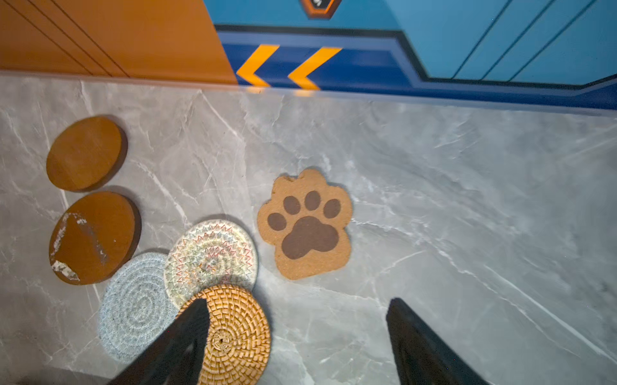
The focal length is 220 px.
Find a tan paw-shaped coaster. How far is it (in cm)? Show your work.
Location: (305, 217)
Opposite edges: (294, 178), (321, 273)
Size in pixels = sqrt((321 - 294)**2 + (273 - 178)**2) = 99 px
Real size ~ 11.4 cm
Depth = focal length * real size / size in pixels = 220 * 11.4 / 99 = 25.3 cm
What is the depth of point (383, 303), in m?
0.238
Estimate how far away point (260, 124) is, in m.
0.316
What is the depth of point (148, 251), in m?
0.273
